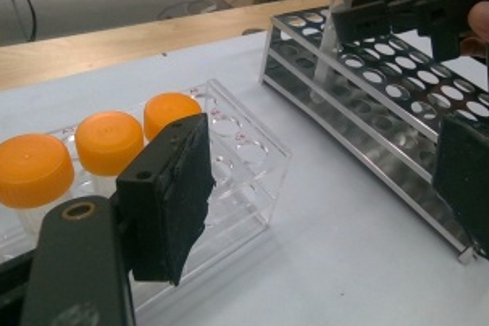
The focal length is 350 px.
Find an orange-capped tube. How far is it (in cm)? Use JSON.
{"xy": [171, 105], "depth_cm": 12.9}
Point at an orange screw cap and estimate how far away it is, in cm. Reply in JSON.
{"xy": [26, 167], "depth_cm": 9.8}
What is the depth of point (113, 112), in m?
0.12
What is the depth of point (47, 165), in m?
0.10
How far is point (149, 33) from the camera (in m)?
0.43
